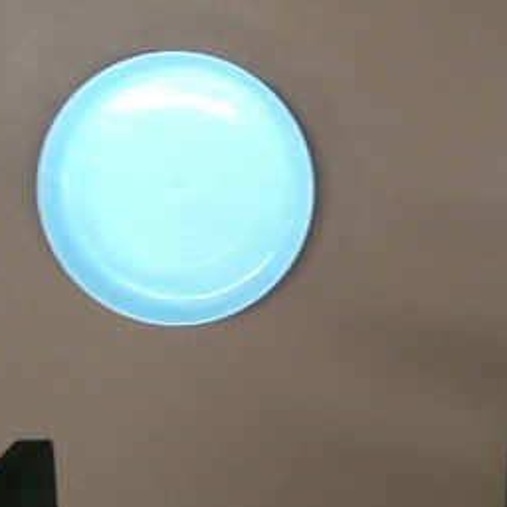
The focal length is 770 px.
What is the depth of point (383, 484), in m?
0.55
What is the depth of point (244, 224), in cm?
52.8
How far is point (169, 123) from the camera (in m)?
0.52
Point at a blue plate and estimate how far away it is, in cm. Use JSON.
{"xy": [179, 191], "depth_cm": 52.7}
